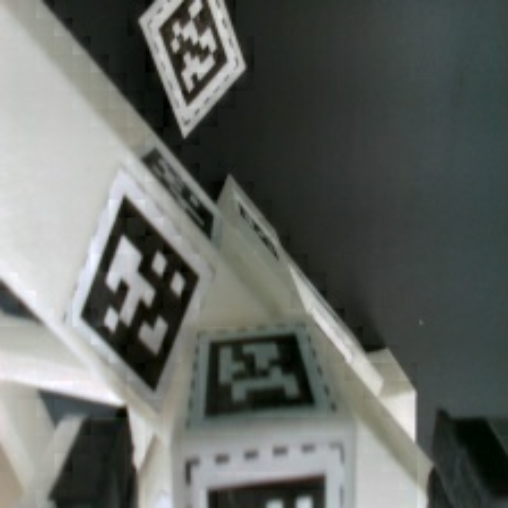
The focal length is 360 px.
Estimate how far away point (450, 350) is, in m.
0.209
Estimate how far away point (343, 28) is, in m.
0.177
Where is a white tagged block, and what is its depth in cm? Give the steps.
Pixel: (196, 53)
Edge pixels: (159, 72), (237, 42)
Apparent size = sqrt((237 - 159)^2 + (72 - 42)^2) = 84 px
True size: about 3.2 cm
Depth = focal length * true size / apparent size = 360 * 3.2 / 84 = 13.7 cm
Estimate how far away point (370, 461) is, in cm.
9.3
